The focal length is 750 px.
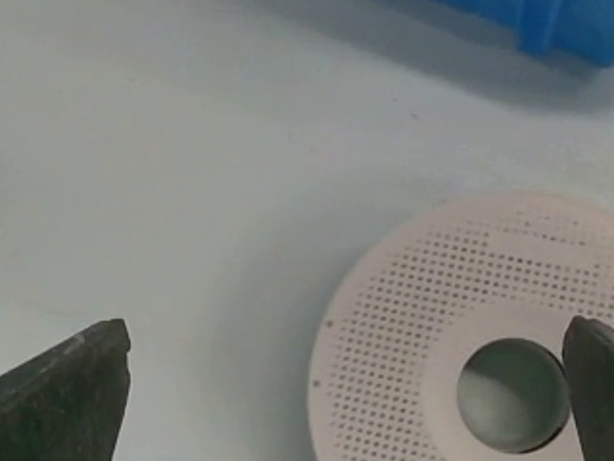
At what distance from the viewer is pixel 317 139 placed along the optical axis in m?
0.47

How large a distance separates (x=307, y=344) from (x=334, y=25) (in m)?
0.20

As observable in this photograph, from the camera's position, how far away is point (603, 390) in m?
0.12

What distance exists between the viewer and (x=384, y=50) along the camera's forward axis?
468 millimetres

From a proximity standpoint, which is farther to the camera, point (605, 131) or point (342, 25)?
point (342, 25)

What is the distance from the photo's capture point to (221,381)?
1.465ft

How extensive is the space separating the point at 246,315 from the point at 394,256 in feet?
0.38

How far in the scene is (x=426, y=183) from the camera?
1.464 feet

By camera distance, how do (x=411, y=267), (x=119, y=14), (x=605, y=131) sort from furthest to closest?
(x=119, y=14) → (x=605, y=131) → (x=411, y=267)

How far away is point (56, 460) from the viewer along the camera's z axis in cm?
11.5

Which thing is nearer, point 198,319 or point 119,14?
point 198,319

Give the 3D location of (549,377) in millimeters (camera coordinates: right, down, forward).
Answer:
(131, 79, 395)

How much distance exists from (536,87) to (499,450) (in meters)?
0.22

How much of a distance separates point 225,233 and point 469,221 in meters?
0.16

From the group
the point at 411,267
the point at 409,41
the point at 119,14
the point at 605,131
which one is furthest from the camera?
the point at 119,14

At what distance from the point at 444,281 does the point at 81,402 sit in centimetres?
26.4

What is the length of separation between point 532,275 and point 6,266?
327 mm

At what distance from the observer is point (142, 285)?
46.8 cm

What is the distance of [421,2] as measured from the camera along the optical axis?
0.47m

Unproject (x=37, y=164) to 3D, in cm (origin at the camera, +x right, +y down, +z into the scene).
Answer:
(-17.4, -4.3, 49.8)

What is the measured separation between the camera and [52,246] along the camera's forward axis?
48.4 centimetres

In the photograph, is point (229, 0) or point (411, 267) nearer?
point (411, 267)

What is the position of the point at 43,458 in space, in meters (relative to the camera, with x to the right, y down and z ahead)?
(-0.038, 0.033, 0.110)
